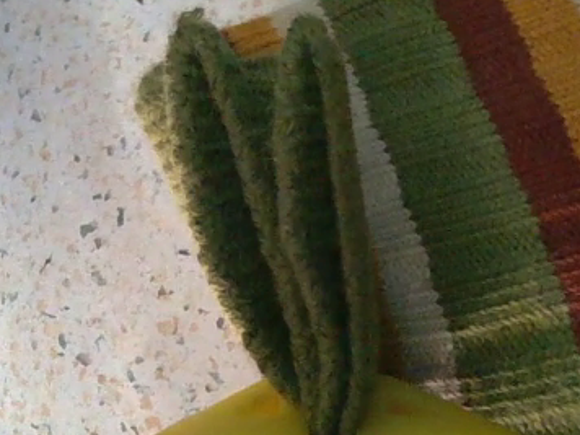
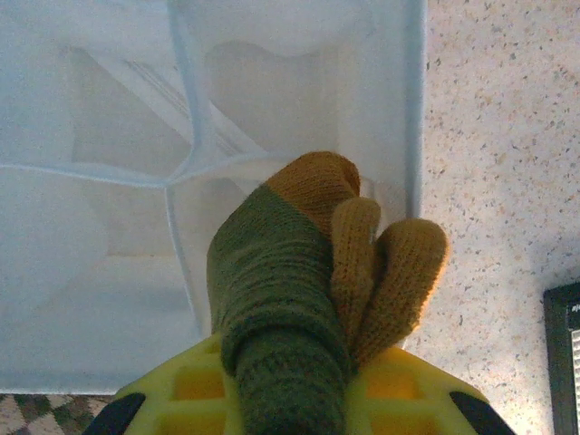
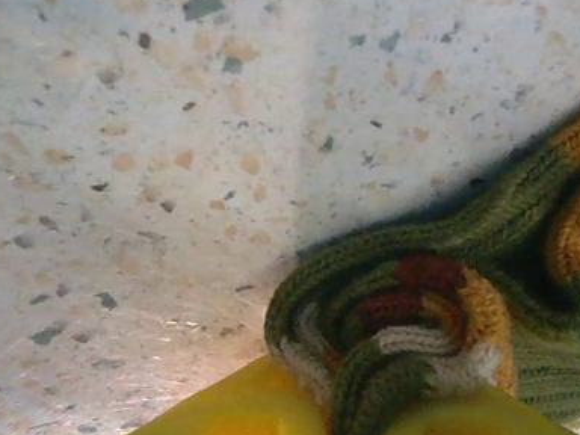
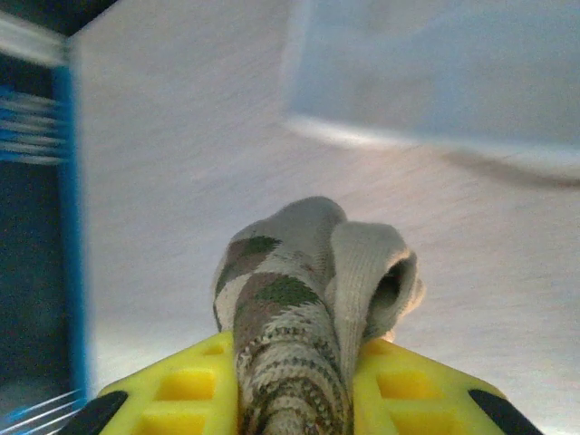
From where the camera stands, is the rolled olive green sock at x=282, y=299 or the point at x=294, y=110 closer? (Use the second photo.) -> The rolled olive green sock at x=282, y=299
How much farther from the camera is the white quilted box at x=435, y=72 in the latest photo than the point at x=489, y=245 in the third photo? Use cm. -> 11.2 cm
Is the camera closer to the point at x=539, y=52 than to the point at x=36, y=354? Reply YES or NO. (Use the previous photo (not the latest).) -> YES
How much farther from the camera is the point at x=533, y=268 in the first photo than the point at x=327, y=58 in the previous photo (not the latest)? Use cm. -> 3.0 cm
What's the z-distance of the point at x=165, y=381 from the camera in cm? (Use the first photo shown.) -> 13.8 cm
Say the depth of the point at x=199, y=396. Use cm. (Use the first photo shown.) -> 13.3 cm
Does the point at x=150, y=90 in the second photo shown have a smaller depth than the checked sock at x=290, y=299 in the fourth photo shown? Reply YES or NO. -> NO
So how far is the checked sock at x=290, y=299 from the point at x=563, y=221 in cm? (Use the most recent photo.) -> 25.3 cm
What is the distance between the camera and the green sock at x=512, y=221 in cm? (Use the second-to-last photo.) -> 8.2 cm
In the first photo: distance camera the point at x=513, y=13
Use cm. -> 9.5 cm
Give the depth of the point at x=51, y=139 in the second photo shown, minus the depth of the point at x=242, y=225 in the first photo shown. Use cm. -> 11.4 cm
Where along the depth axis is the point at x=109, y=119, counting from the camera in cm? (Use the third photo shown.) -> 6.5 cm
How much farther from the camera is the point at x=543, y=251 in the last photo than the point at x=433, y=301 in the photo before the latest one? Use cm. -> 17.0 cm
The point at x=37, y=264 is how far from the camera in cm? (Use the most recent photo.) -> 62.4 cm
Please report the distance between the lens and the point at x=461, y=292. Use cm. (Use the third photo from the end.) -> 24.1 cm
